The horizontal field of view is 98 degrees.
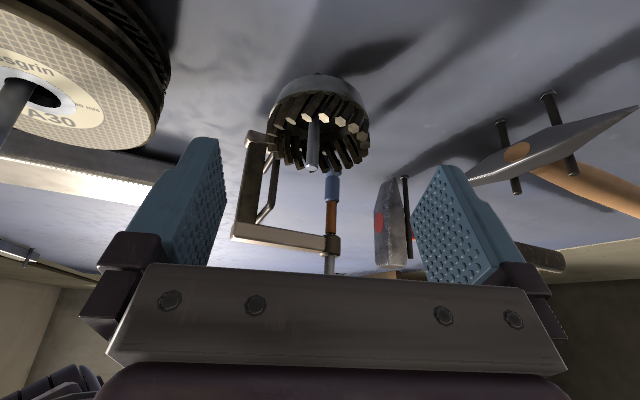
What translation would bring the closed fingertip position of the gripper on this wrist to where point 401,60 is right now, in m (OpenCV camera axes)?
(0.051, -0.086, 0.055)

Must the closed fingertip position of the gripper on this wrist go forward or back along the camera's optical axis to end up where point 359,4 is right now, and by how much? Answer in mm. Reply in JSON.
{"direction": "forward", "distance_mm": 23}

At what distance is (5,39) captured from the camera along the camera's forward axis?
0.118 metres

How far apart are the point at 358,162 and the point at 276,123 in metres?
0.066

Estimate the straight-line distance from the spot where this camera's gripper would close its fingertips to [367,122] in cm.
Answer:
6.7

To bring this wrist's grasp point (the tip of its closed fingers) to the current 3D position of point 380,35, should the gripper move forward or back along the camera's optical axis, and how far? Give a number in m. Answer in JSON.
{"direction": "forward", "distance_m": 0.039}

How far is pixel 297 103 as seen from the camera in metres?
0.157

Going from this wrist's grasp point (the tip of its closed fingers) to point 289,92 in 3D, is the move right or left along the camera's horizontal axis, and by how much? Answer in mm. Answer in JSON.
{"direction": "left", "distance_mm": 21}

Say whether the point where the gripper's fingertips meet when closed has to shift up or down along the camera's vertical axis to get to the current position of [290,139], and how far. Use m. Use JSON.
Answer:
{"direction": "up", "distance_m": 0.037}

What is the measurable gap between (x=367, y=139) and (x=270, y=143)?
0.206 ft

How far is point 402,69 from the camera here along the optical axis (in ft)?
0.633

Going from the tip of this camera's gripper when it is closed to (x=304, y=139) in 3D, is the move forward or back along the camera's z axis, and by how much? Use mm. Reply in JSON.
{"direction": "forward", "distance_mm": 81}

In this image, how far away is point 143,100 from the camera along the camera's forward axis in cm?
15.1

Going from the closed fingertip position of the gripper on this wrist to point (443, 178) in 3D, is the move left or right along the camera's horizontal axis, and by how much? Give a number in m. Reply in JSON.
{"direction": "right", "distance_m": 0.050}

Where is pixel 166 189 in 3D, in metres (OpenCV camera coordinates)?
(-0.049, -0.003, 0.088)

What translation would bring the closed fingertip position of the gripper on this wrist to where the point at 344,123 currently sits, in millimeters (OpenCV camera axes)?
(11, -36, 25)

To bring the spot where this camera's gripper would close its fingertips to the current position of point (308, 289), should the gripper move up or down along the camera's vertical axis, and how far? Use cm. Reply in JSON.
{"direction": "down", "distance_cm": 2.8}

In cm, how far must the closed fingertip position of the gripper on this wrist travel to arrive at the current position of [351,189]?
25.2

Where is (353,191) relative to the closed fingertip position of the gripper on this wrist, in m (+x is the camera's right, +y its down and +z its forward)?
(0.043, -0.004, 0.254)

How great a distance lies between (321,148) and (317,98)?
6.5 cm
